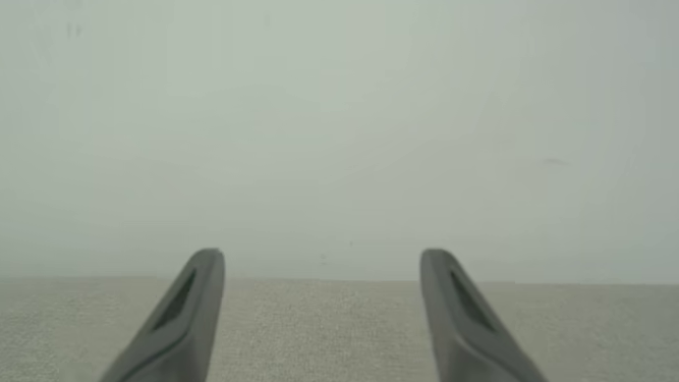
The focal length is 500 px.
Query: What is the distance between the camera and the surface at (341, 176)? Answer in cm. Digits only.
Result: 60.5
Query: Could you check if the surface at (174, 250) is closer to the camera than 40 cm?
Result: No
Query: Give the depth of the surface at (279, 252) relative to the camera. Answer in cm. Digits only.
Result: 64.5
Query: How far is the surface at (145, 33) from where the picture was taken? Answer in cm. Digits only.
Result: 57.5
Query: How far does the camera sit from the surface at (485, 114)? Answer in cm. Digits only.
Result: 56.4
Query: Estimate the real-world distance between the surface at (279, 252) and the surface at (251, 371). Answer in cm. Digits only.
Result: 31.1
